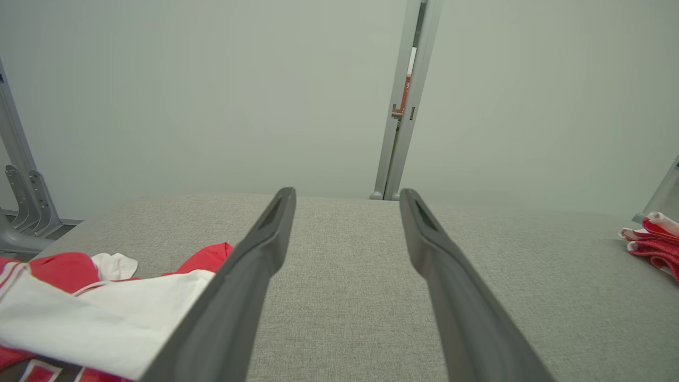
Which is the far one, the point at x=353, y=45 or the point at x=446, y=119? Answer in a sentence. Given the point at x=353, y=45 and the point at x=446, y=119, the farther one from the lens is the point at x=446, y=119.
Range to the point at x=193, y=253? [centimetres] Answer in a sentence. The camera is separated from the point at x=193, y=253 by 30.5 centimeters.
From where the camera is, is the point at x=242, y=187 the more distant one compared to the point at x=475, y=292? yes
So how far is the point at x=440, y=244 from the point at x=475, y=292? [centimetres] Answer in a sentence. The Euclidean distance from the point at x=440, y=244 to the point at x=475, y=292 measures 1.7 centimeters.
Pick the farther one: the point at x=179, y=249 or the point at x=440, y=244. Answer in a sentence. Of the point at x=179, y=249 and the point at x=440, y=244, the camera is farther from the point at x=179, y=249.
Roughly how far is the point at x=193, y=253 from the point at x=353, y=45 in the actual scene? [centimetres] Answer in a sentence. The point at x=353, y=45 lies at a distance from the point at x=193, y=253 of about 56.8 centimeters.
